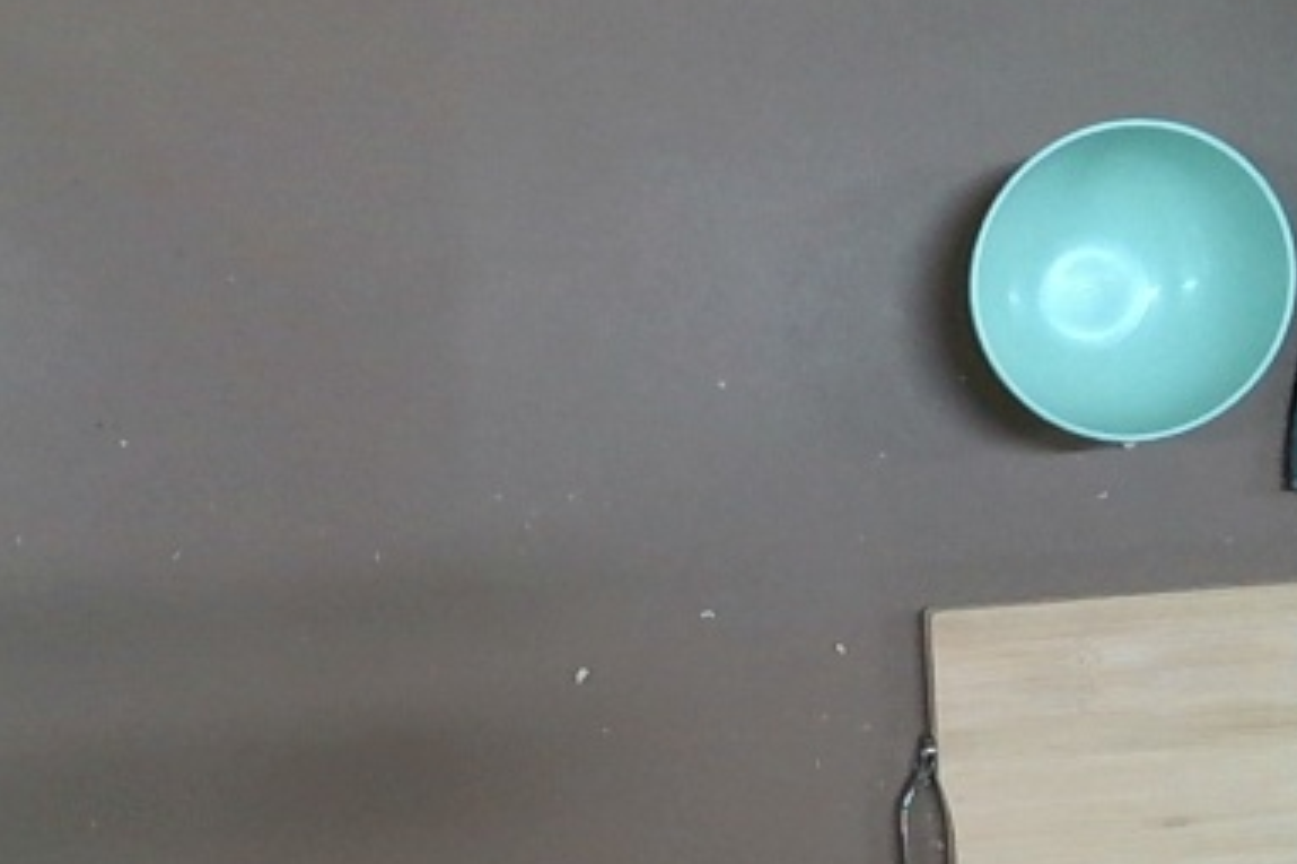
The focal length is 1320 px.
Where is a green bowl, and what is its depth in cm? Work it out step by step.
Position in the image: (1132, 262)
Endpoints: (1017, 398), (1247, 168)
Size in the image = √((1247 − 1017)² + (398 − 168)²) = 325 px
Actual size ≈ 13.1 cm
Distance = focal length × actual size / size in the image = 1320 × 13.1 / 325 = 53.2 cm
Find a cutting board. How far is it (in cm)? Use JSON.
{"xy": [1224, 848], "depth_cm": 60.1}
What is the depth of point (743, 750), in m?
0.626
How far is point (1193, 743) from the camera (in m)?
0.598
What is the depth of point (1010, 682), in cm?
60.1
